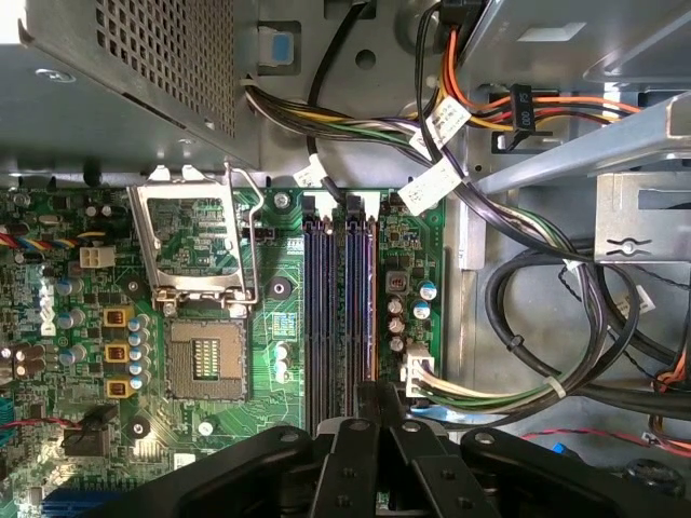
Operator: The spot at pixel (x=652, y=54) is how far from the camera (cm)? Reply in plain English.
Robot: The camera is separated from the spot at pixel (x=652, y=54) by 16.4 centimetres.
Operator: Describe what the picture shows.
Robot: The inside of an open computer case is seen from above, with a motherboard, an open processor socket, bundles of cables and a black gripper at the bottom edge.
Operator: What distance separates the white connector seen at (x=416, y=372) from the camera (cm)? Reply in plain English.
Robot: The white connector seen at (x=416, y=372) has a depth from the camera of 19.0 centimetres.
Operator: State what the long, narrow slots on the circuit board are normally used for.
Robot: They hold memory modules so the computer can use them as RAM.
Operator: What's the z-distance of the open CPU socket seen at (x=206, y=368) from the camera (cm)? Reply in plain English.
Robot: The depth of the open CPU socket seen at (x=206, y=368) is 21.8 centimetres.
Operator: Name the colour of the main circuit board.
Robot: Green
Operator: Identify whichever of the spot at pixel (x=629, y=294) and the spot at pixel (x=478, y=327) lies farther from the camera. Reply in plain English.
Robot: Depth comparison of the spot at pixel (x=629, y=294) and the spot at pixel (x=478, y=327): the farther is the spot at pixel (x=478, y=327).
